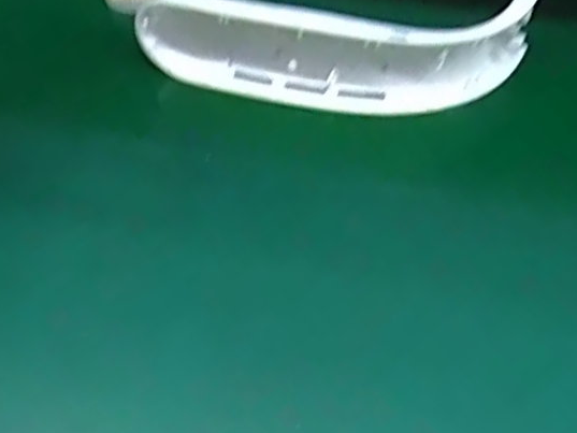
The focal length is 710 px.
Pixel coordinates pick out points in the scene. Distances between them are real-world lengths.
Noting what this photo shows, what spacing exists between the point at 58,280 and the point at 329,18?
0.23 m

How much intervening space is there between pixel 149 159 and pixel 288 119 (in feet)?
0.27

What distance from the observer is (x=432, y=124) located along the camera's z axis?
0.40m

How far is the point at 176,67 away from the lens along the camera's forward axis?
0.38 m

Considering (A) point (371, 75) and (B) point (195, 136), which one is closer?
(A) point (371, 75)

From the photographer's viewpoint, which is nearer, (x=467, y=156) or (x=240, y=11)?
(x=240, y=11)

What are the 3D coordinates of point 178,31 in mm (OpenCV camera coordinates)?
(-57, -96, 368)

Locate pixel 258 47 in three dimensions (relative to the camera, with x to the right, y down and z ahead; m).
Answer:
(-0.016, -0.088, 0.368)

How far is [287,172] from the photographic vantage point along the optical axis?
416mm

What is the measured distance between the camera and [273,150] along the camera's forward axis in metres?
0.41

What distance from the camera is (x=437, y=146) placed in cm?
39.6

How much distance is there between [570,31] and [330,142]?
0.14 m

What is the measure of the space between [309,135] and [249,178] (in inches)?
1.71

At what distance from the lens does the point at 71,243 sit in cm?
41.8

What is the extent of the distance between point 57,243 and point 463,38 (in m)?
0.26

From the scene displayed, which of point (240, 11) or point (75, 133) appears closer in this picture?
point (240, 11)

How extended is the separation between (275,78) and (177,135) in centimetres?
7.1

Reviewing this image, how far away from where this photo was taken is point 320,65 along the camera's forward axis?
14.11 inches

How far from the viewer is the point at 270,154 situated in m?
0.41

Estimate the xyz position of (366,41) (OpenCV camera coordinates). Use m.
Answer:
(0.036, -0.081, 0.326)

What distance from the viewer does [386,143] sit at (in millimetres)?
402
